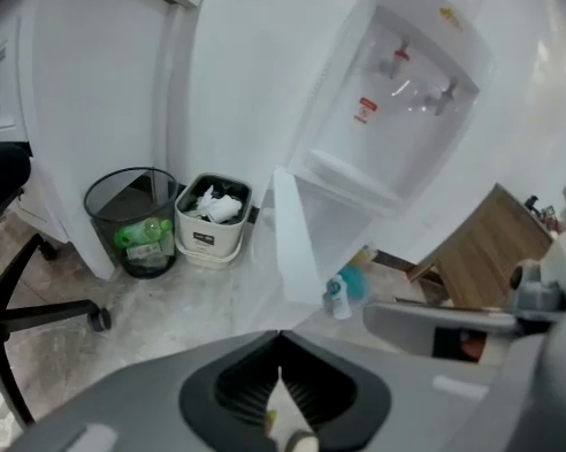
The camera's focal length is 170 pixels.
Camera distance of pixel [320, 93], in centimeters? 25.0
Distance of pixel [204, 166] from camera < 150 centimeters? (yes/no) yes
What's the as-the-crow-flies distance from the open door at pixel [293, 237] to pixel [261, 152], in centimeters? 46.3
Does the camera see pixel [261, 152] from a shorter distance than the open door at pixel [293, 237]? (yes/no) no
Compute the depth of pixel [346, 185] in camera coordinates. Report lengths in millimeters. 325
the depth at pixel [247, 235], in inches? 27.0
